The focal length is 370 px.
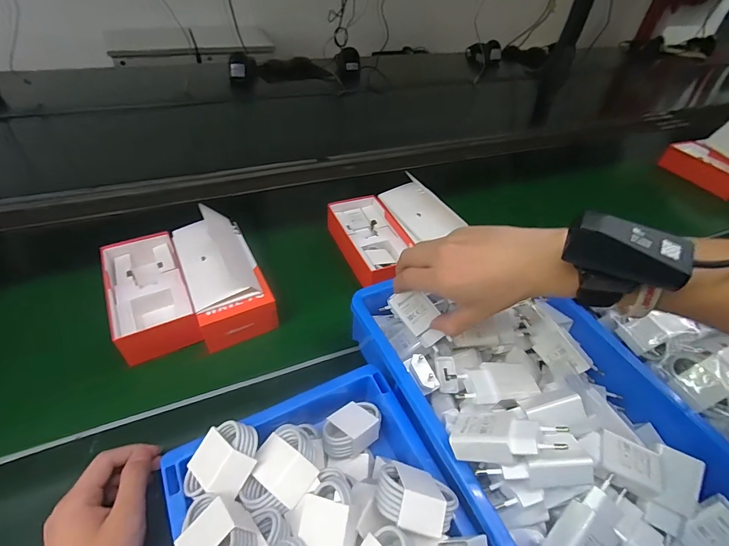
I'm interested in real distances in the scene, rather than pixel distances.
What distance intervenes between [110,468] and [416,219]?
1.565ft

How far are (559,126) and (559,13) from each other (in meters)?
0.430

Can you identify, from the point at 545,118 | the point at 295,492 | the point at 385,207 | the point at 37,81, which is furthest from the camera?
the point at 545,118

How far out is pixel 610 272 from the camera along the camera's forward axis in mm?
246

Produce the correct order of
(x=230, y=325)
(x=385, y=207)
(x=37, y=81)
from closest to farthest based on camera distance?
(x=230, y=325) < (x=385, y=207) < (x=37, y=81)

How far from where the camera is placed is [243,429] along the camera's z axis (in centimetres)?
31.2

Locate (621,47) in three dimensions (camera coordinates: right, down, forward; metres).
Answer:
(1.360, -1.195, 1.964)

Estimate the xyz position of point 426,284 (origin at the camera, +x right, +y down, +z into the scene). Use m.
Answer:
(0.055, 0.010, 0.328)

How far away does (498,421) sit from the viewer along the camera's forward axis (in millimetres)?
290

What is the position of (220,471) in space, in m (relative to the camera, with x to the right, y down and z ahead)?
(-0.114, 0.157, 0.293)

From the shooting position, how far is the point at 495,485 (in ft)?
0.994

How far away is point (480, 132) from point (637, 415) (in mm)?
1592

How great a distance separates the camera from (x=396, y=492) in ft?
0.888

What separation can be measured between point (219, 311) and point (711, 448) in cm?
51.3

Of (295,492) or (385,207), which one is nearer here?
(295,492)

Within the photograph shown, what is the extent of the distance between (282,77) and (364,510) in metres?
1.316

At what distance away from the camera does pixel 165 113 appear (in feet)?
3.747

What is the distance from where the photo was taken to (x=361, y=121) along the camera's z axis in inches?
54.28

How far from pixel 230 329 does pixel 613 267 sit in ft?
1.321

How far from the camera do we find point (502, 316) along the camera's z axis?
1.315 feet

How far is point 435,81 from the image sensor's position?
1.357 meters

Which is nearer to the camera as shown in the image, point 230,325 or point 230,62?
point 230,325
